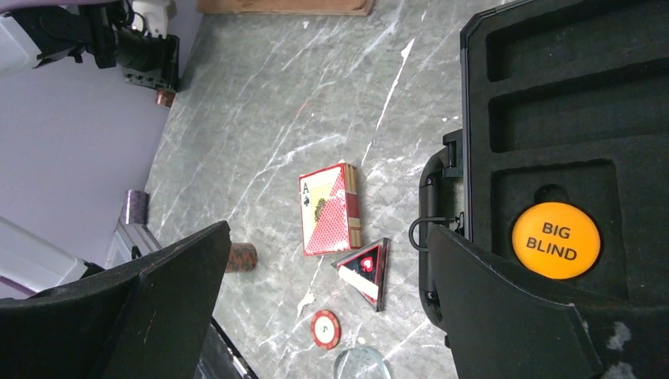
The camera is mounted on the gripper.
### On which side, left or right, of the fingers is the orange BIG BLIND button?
Right.

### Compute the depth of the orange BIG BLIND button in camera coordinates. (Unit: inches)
8.5 inches.

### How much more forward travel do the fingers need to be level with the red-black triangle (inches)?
3.2 inches.

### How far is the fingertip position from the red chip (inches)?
9.9 inches.

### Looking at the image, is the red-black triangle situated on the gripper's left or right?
Right.

